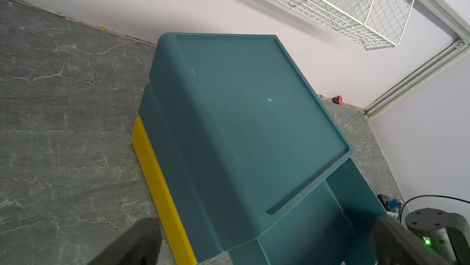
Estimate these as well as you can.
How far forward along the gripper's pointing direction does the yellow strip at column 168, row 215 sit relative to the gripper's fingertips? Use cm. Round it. 14 cm
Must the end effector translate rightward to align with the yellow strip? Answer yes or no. no
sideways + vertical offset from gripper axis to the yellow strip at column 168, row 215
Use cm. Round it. left by 13 cm, down by 18 cm
